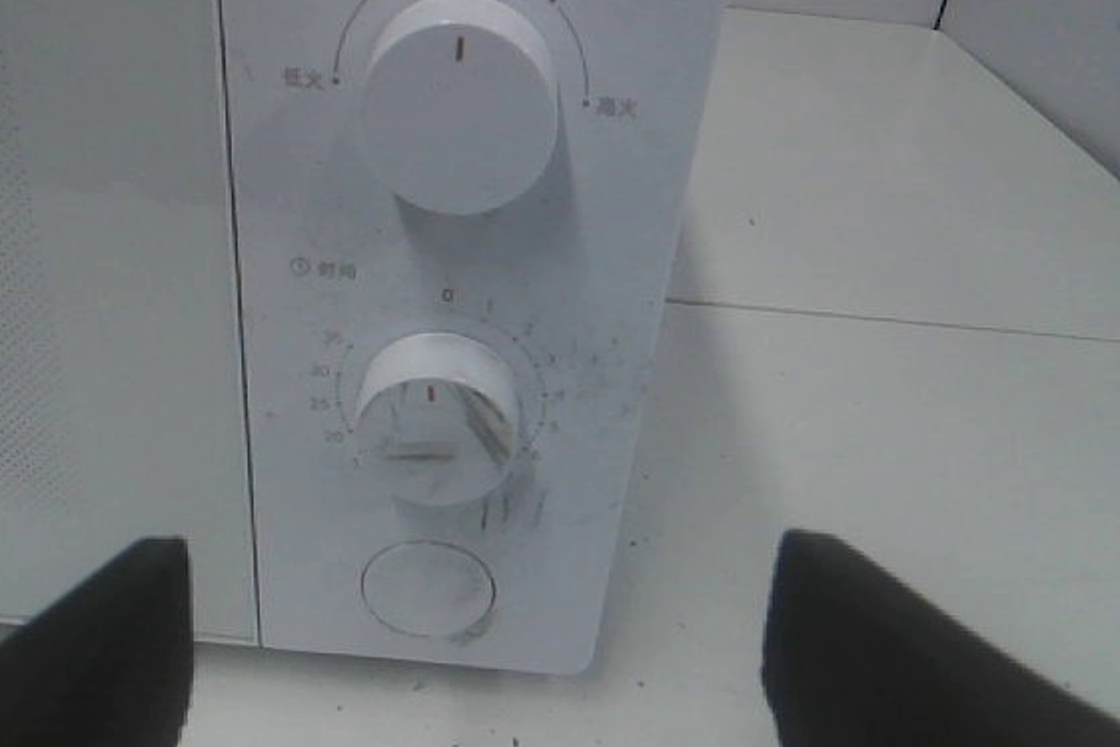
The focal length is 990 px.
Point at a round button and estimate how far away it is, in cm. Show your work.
Position in the image: (462, 80)
Edges: (364, 103), (556, 103)
Apparent span = 556 - 364 = 192 px
Actual span ≈ 3.4 cm
Distance = focal length * actual span / apparent span = 990 * 3.4 / 192 = 17.5 cm
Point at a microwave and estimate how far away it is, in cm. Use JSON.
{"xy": [262, 220], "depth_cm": 21.1}
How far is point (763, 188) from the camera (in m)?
0.638
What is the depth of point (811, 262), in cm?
55.3
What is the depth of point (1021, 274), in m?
0.562
